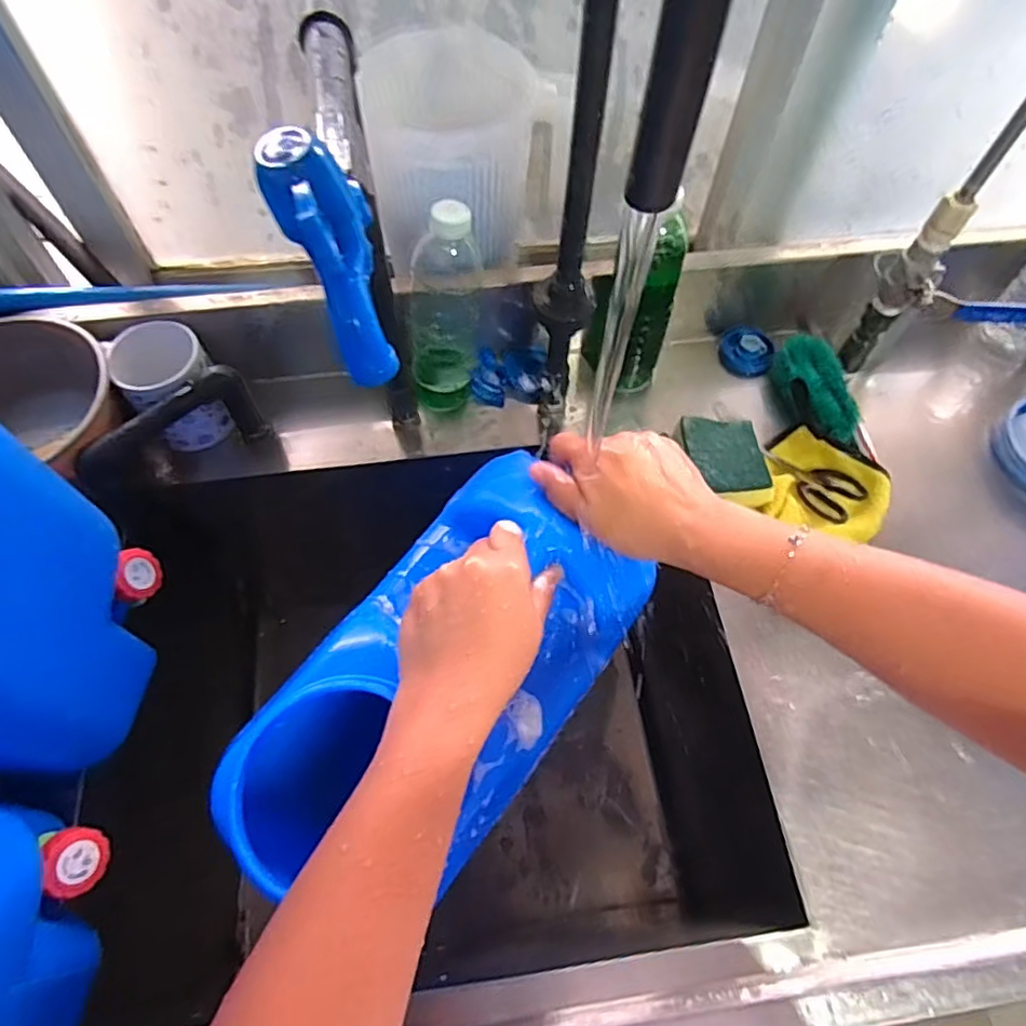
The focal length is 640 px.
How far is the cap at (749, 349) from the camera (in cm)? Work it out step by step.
Edges: (717, 352), (774, 352)
Real size ≈ 6.0 cm
Size in pixels = 774 - 717 = 57 px
Distance = focal length · real size / size in pixels = 640 · 6.0 / 57 = 67.4 cm
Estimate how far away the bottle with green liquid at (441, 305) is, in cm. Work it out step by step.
Edges: (449, 198), (441, 413)
Real size ≈ 19.6 cm
Size in pixels = √((449 - 441)² + (413 - 198)²) = 215 px
Distance = focal length · real size / size in pixels = 640 · 19.6 / 215 = 58.3 cm
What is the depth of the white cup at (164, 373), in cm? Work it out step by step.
Edges: (135, 325), (207, 449)
Real size ≈ 13.5 cm
Size in pixels = √((207 - 135)² + (449 - 325)²) = 143 px
Distance = focal length · real size / size in pixels = 640 · 13.5 / 143 = 60.4 cm
